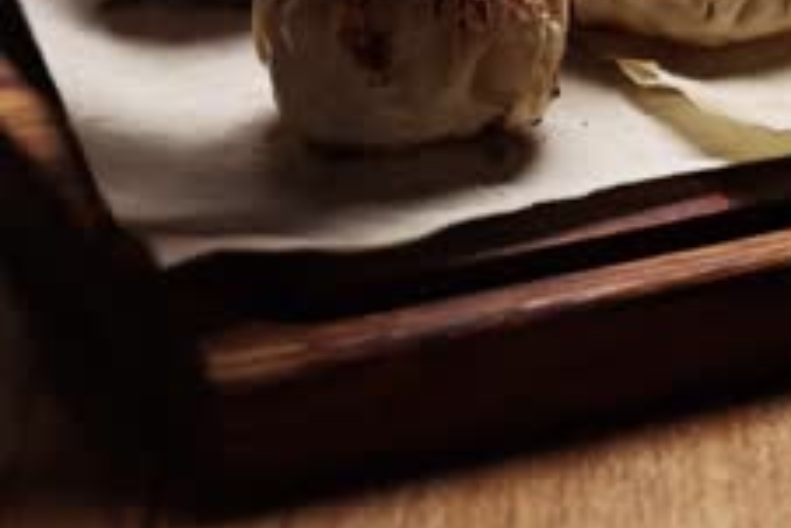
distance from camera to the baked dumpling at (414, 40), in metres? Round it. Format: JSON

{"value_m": 0.53}

